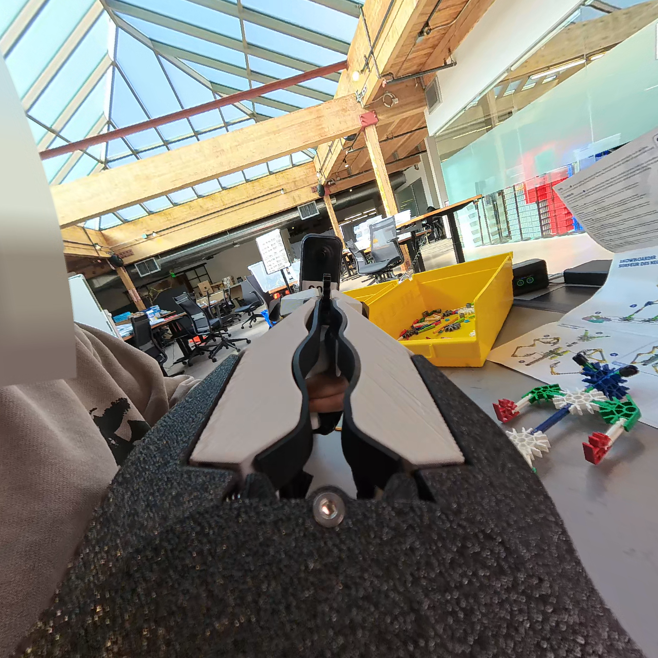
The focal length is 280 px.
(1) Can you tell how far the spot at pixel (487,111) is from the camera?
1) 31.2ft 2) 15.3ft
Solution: 2
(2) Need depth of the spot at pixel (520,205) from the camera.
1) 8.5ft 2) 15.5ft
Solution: 2
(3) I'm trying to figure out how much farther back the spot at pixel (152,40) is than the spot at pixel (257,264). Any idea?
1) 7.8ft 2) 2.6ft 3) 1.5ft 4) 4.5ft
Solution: 4
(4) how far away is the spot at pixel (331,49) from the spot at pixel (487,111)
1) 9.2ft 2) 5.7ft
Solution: 1
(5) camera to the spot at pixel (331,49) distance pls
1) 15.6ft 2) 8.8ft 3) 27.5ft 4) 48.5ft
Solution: 1
